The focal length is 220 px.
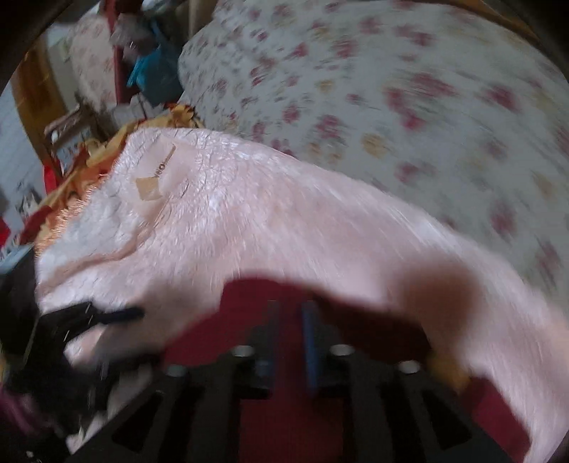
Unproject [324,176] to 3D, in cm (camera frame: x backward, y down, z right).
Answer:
(-18.7, -6.7, 3.5)

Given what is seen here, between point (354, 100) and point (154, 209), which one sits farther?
point (154, 209)

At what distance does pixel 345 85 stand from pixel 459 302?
22.5cm

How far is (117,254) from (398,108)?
0.401 m

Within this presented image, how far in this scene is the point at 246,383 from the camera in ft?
0.237

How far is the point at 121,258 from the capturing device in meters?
0.272

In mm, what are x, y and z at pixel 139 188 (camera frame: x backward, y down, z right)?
(-285, -101, -236)

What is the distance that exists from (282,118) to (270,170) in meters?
0.085

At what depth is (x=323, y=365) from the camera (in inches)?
3.04

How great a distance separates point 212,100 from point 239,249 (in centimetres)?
30.2

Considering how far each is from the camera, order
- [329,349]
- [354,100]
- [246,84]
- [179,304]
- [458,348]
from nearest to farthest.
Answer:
1. [329,349]
2. [458,348]
3. [354,100]
4. [179,304]
5. [246,84]

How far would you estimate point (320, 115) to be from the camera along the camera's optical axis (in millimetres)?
201

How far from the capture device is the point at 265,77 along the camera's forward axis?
245 mm

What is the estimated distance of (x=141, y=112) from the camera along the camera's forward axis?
0.752 metres

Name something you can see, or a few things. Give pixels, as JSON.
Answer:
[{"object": "red garment", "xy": [284, 409]}]

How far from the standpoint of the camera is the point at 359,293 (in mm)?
182

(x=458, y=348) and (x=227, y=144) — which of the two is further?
(x=227, y=144)

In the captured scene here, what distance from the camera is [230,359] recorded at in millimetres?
77
